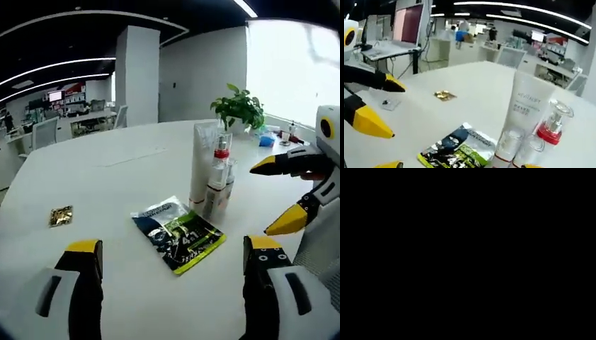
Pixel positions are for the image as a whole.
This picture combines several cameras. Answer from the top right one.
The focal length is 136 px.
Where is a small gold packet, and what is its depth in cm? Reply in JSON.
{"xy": [444, 95], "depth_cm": 48.9}
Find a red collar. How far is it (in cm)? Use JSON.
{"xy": [549, 135], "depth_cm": 14.9}
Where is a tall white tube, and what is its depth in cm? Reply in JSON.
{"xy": [526, 103], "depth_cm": 16.6}
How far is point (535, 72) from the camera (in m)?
2.10
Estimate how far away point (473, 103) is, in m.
0.46
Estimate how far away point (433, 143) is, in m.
0.29
